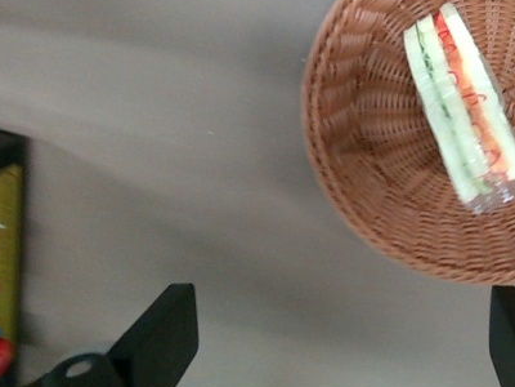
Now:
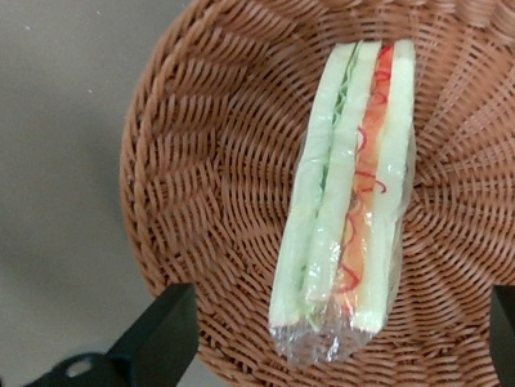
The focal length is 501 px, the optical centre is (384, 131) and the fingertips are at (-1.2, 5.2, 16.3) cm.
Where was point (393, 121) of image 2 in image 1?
[466, 56]
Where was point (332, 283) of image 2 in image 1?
[486, 162]
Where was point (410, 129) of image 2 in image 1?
[479, 55]
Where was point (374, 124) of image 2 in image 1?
[456, 64]
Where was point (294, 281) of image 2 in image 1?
[463, 173]
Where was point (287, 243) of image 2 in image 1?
[446, 156]
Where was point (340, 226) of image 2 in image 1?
[472, 131]
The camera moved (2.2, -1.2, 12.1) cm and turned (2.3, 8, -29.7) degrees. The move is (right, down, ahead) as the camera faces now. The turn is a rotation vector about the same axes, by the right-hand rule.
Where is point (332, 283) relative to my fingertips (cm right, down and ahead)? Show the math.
Same point in image 1: (486, 162)
Lens distortion: small
Corrected for the turn = (486, 162) rotated by (-2.3, -8, 29.7) degrees = (385, 209)
Parallax in y = 209 - 283 = -74 px
Pixels from centre = 209 - 131 = 78 px
Depth = (focal length * move down - pixels from centre * move ahead) / parallax = (501 * (-1.2) - 78 * 12.1) / (-74) = (-601.2 - 943.8) / (-74) = -1545 / (-74) = 20.9 cm
Right of the camera = (x - centre x) * depth / focal length = (332 - 384) * 20.9 / 501 = -2.2 cm
Down from the camera = (y - centre y) * depth / focal length = (283 - 131) * 20.9 / 501 = 6.3 cm
Offset = (right, down, depth) - fingertips = (-2.2, 6.3, 20.9) - (-1.2, 5.2, 16.3) = (-1.0, 1.1, 4.6) cm
If I closed now, would that point be between the fingertips? no
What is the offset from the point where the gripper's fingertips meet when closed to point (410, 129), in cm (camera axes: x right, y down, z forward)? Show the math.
Same point in image 1: (479, 55)
Lens distortion: small, but the parallax is too slight for a reliable depth
Estimated depth ≈ 24.1 cm
Right of the camera = (x - centre x) * depth / focal length = (410 - 384) * 24.1 / 501 = 1.3 cm
Down from the camera = (y - centre y) * depth / focal length = (129 - 131) * 24.1 / 501 = -0.1 cm
Offset = (right, down, depth) - fingertips = (1.3, -0.1, 24.1) - (-1.2, 5.2, 16.3) = (2.5, -5.3, 7.8) cm
If I closed now, would that point be between the fingertips? no
